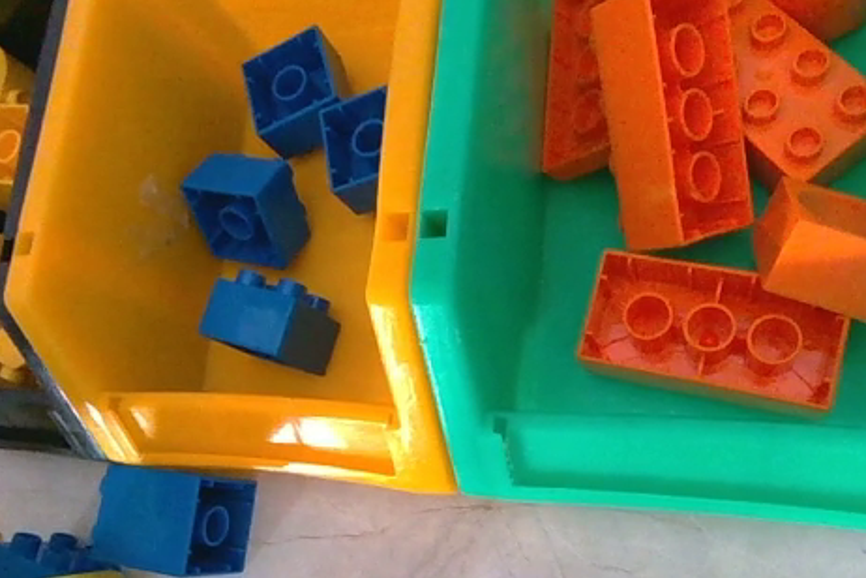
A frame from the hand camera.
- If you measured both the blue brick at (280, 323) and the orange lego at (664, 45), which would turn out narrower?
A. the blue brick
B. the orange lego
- A
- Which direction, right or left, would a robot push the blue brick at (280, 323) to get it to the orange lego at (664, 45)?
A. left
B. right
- B
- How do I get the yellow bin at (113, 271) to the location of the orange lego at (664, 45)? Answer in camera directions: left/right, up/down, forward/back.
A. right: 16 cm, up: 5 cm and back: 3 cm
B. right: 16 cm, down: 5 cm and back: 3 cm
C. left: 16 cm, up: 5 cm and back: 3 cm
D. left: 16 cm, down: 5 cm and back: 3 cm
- A
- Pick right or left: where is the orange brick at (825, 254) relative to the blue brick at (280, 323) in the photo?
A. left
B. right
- B
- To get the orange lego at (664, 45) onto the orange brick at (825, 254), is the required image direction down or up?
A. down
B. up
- A
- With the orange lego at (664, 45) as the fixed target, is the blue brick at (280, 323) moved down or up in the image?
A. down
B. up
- B
